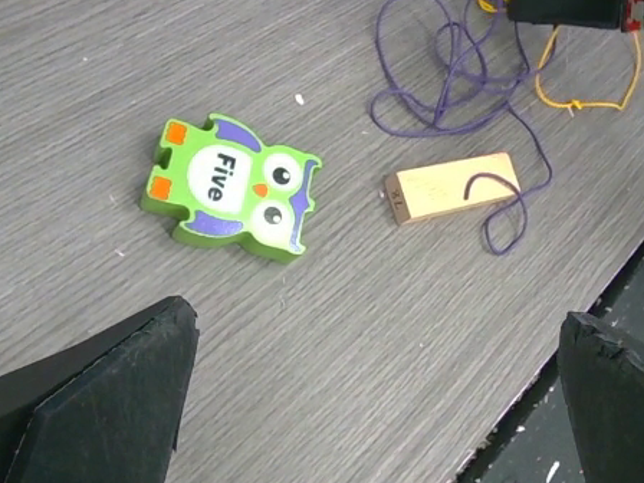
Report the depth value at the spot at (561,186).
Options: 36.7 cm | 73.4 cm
36.7 cm

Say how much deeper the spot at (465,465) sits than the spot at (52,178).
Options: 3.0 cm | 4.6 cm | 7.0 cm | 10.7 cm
4.6 cm

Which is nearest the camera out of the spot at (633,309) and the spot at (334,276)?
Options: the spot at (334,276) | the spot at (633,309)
the spot at (334,276)

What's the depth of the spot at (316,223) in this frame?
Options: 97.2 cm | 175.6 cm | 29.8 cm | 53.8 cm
29.8 cm

